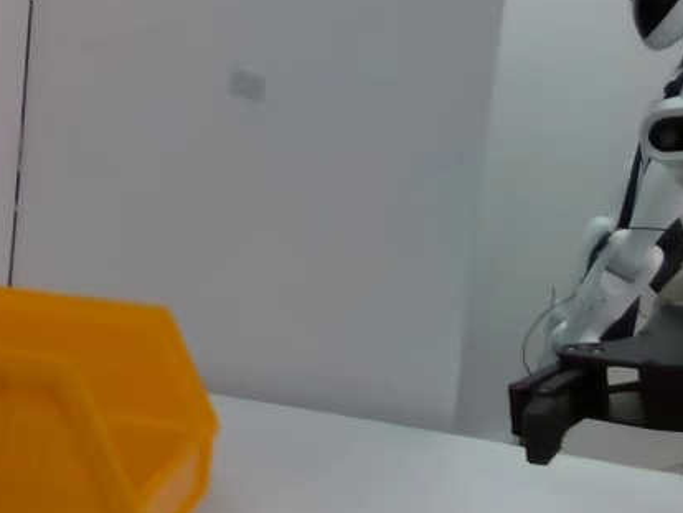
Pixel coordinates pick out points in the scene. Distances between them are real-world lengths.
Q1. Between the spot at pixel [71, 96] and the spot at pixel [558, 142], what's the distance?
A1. My estimate is 1719 mm.

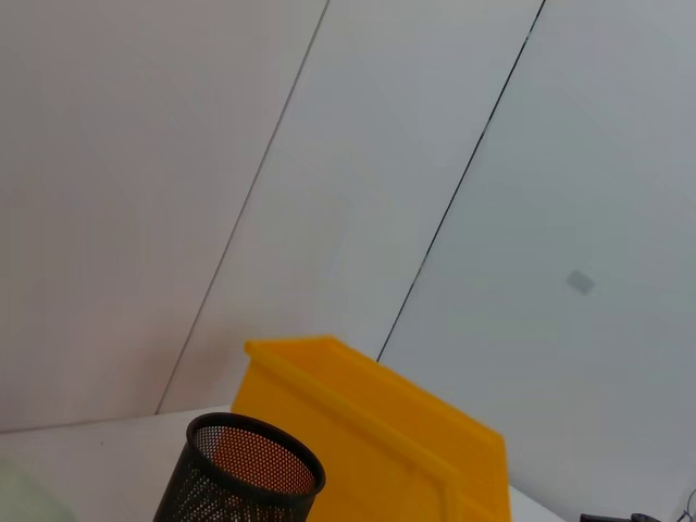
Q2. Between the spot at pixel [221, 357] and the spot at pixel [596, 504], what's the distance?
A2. My estimate is 484 mm.

